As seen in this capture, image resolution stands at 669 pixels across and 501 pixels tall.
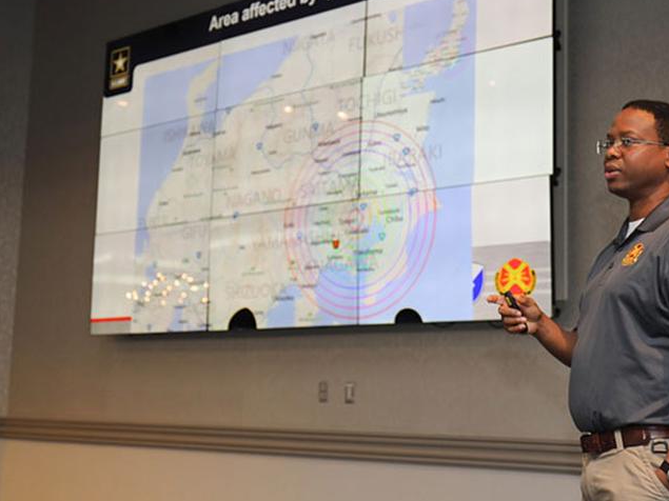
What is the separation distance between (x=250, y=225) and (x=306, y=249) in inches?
14.5

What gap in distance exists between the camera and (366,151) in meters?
4.08

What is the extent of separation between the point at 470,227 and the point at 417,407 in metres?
0.72

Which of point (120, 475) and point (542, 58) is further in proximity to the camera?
point (120, 475)

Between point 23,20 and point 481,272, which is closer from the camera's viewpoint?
point 481,272

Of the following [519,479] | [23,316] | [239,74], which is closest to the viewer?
[519,479]

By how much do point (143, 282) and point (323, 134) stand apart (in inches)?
47.9

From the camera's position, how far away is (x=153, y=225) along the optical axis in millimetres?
4867

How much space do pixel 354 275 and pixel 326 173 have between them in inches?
18.9

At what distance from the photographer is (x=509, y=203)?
357 centimetres

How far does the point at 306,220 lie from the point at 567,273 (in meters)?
1.24

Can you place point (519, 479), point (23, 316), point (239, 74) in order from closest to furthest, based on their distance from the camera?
1. point (519, 479)
2. point (239, 74)
3. point (23, 316)

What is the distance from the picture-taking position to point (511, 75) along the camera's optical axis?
364 cm

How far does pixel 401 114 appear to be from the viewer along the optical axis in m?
3.98

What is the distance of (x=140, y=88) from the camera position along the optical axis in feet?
16.7

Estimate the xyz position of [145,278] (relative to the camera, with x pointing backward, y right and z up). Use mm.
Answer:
(-4832, -894, -133)

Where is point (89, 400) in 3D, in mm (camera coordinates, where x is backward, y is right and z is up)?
(-5148, -1240, -760)

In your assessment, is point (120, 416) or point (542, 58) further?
point (120, 416)

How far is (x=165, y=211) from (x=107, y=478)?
4.45ft

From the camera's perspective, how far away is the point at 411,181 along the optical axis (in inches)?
153

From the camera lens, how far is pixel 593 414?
6.88 ft

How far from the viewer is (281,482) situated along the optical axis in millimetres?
4258

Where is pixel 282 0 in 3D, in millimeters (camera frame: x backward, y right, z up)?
(-4518, -228, 1111)
